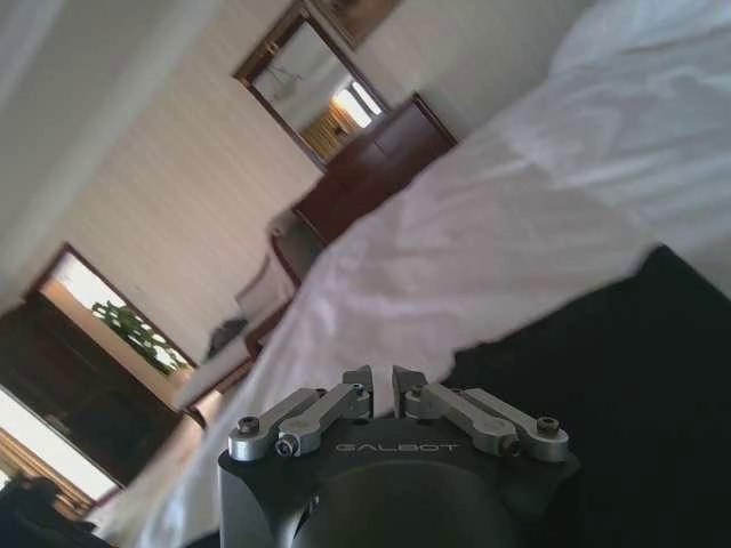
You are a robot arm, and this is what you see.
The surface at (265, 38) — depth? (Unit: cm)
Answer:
around 315.4 cm
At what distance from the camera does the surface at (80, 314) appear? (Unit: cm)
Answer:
around 448.4 cm
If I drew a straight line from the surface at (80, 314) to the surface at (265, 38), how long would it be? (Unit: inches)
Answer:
around 128.9 in
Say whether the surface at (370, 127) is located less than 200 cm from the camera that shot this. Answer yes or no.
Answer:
no
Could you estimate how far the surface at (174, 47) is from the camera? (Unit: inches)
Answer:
around 130.6 in
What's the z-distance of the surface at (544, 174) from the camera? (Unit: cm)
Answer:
around 60.6 cm
